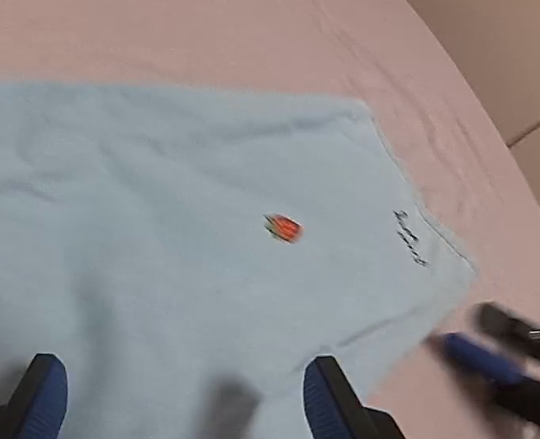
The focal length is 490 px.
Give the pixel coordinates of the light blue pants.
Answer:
[31, 216]

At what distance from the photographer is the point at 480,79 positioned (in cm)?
90.5

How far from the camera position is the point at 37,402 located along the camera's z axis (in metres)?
0.087

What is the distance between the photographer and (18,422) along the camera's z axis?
7.8cm

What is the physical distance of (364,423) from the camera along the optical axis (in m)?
0.091

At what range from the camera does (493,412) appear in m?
0.286
